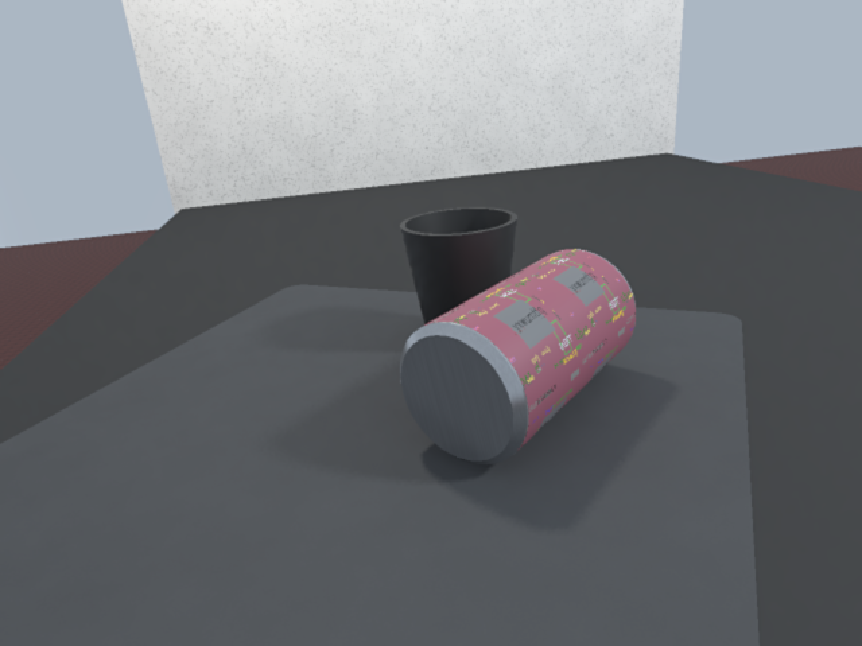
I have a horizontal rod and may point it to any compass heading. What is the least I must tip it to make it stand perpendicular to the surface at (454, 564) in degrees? About 90°.
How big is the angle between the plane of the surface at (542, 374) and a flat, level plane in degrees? About 72°.
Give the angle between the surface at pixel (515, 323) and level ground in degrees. About 30°.
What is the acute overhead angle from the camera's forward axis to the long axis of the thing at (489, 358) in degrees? About 40°.
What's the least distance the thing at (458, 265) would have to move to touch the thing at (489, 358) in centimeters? About 1.4 cm.
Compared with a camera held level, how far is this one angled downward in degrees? About 22°.
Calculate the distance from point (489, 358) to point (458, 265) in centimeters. About 11.6 cm.
